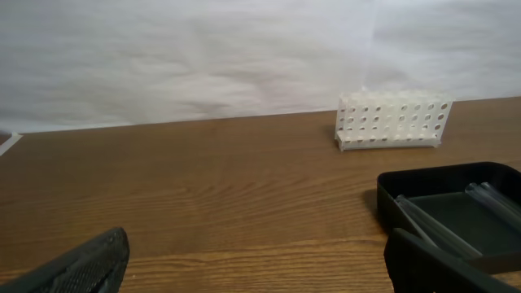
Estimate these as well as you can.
fingers to the tray @ (x=444, y=172) how far
354 millimetres

